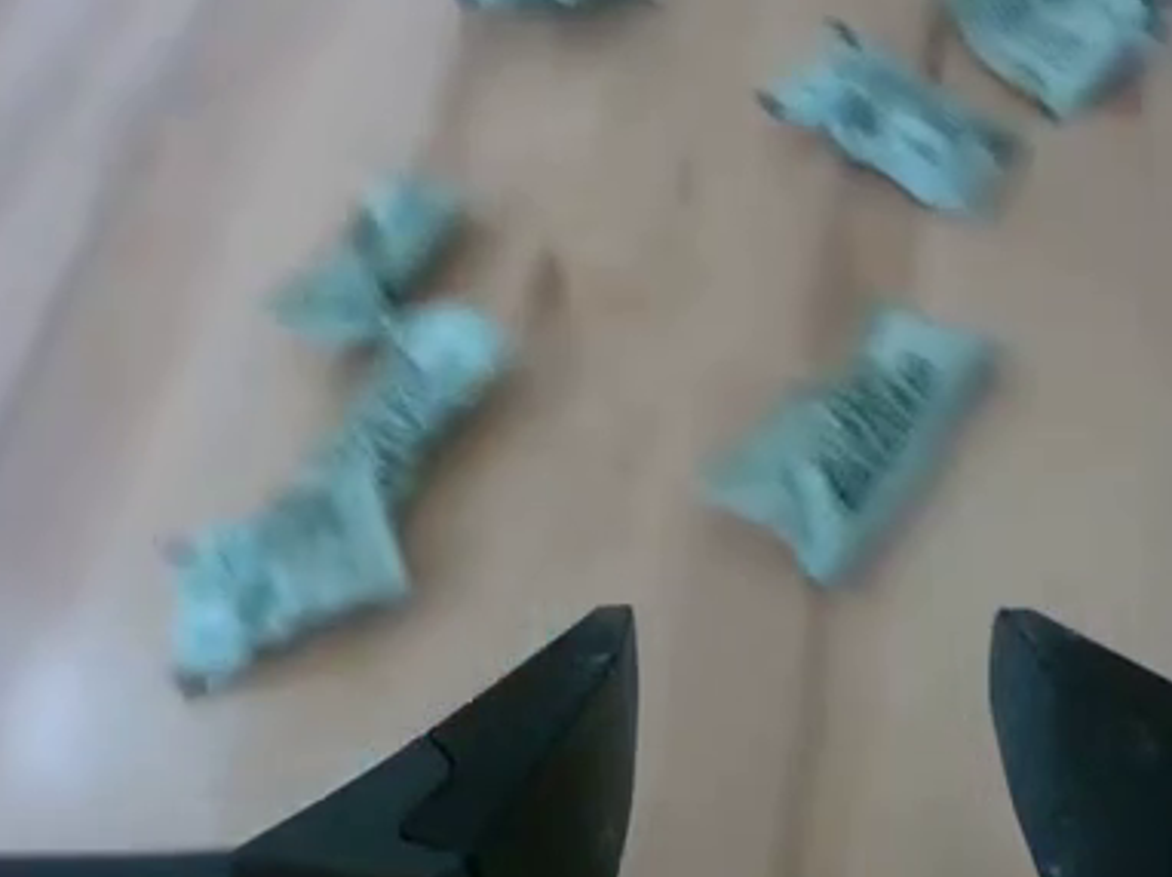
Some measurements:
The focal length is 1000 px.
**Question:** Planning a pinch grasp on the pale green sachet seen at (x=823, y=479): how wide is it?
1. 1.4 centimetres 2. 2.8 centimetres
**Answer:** 2

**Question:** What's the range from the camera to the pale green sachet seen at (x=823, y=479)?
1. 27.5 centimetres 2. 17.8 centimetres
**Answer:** 2

